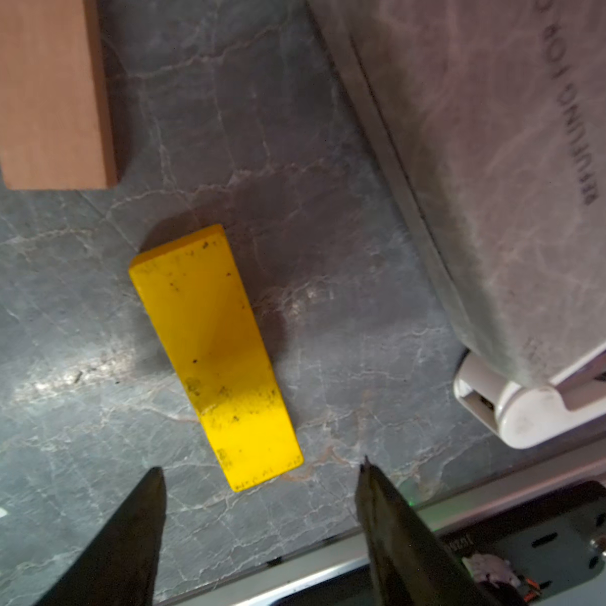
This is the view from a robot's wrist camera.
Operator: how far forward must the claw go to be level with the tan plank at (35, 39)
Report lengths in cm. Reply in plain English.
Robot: The approach-axis offset between the TCP and the tan plank at (35, 39) is 3.3 cm.
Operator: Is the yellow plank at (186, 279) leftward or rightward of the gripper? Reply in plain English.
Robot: Horizontally, the yellow plank at (186, 279) is offset from the gripper to the left.
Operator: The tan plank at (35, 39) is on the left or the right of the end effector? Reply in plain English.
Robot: Relative to my fingers, the tan plank at (35, 39) is on my left.
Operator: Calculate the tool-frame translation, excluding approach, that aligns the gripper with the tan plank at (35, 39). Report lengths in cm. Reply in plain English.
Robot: The alignment correction needed for the tan plank at (35, 39) in the gripper frame is 5.4 cm left and 10.3 cm up.
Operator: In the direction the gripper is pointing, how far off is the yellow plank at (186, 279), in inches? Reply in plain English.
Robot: The approach-axis offset between the TCP and the yellow plank at (186, 279) is 1.2 in.
